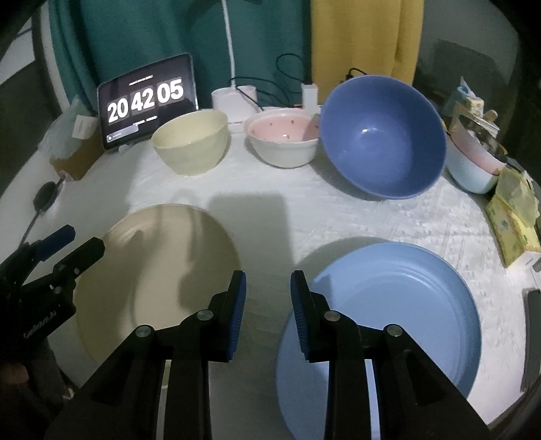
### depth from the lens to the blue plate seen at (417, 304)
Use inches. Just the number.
5.8

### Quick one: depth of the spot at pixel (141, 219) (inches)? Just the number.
8.7

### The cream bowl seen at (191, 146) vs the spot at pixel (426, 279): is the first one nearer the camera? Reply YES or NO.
NO

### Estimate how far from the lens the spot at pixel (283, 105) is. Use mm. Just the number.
429

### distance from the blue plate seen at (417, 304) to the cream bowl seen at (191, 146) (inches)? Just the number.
12.1

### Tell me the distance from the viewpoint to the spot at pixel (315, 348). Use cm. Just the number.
6.4

